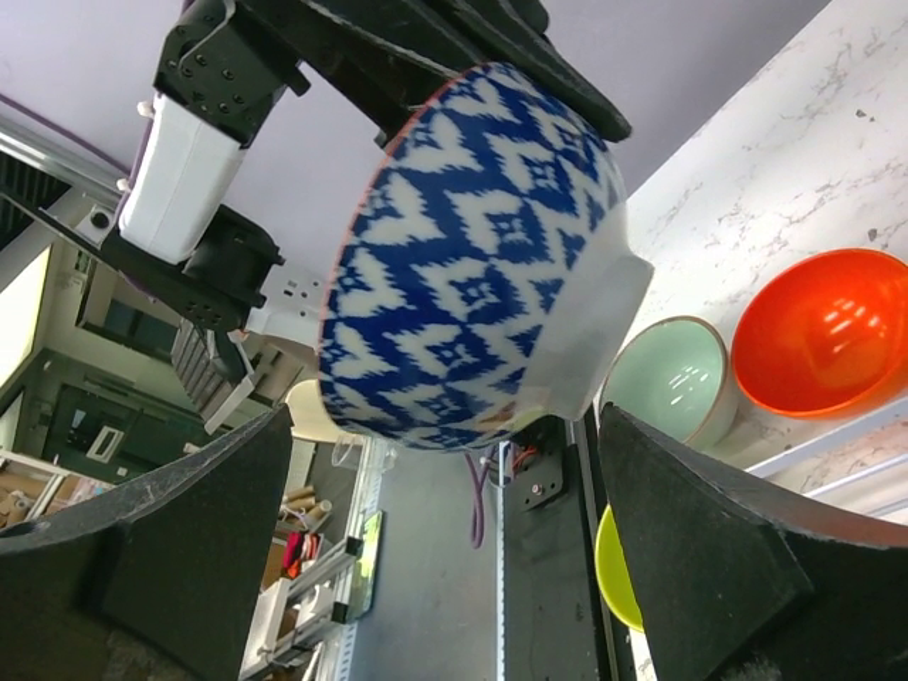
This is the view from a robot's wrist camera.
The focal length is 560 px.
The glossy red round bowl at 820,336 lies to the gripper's right.
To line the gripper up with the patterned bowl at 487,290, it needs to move 1 cm to the right.
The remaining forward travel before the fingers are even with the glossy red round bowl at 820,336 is 15 cm.
